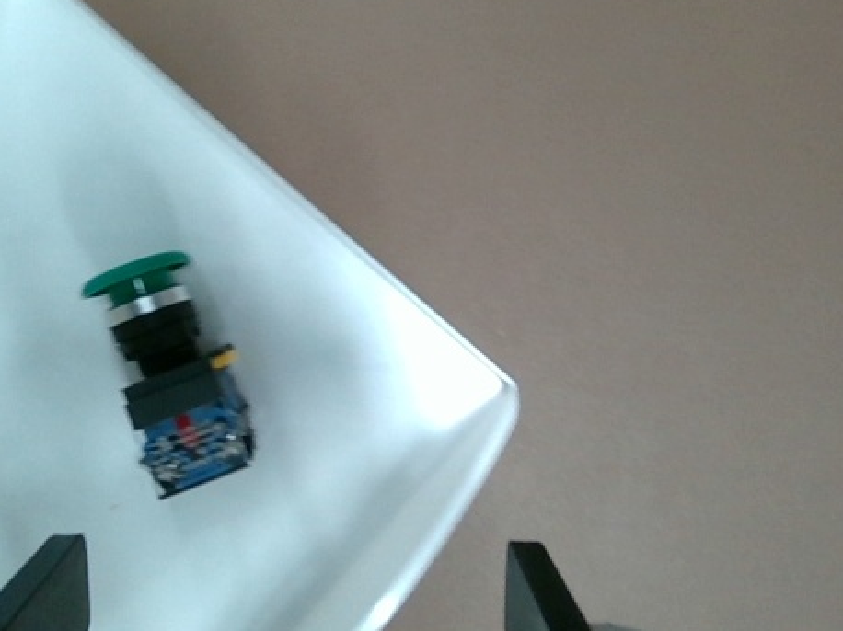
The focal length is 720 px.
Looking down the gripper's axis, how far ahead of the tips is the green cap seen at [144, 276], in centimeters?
8.8 centimeters.

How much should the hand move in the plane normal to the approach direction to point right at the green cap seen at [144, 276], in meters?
0.059 meters left, 0.058 meters up.

